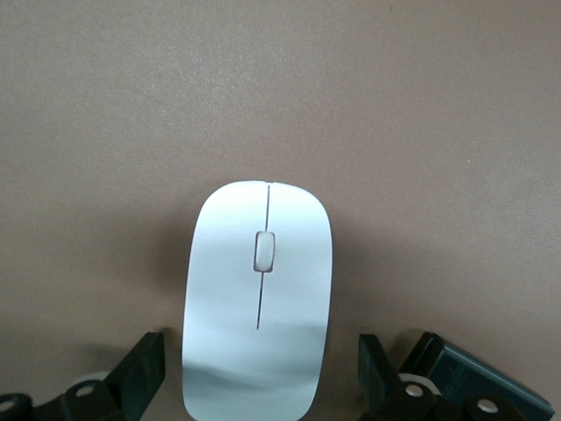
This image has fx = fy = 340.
- which farther point (528,368) vs point (303,228): Point (528,368).
- the mouse at (259,299) range from camera: 14.4 centimeters.
- depth reading for point (537,184): 16.4 centimeters.
- point (286,105) or point (497,292) in front: Point (286,105).
